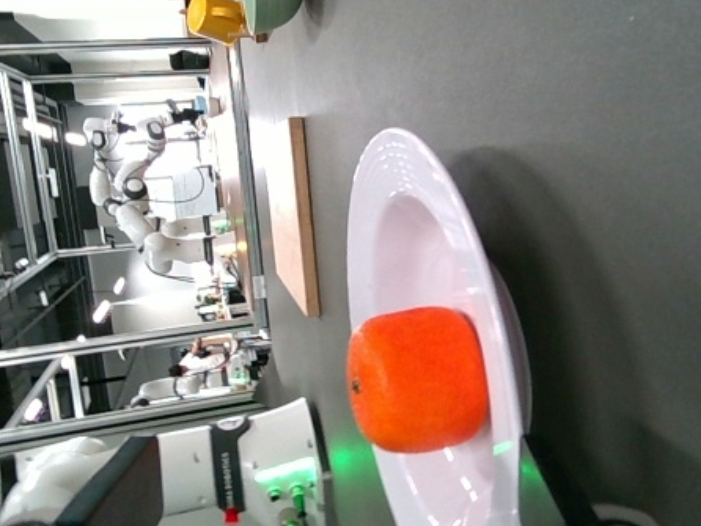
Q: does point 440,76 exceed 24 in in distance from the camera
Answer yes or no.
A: No.
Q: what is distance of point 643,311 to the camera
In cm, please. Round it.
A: The depth is 17 cm.
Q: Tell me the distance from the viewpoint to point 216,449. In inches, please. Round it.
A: The camera is 33 in from point 216,449.
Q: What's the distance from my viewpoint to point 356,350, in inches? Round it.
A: Roughly 11 in from the viewpoint.
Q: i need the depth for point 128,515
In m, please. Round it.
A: 0.14 m, roughly.
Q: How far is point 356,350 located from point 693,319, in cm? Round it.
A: Looks like 15 cm.
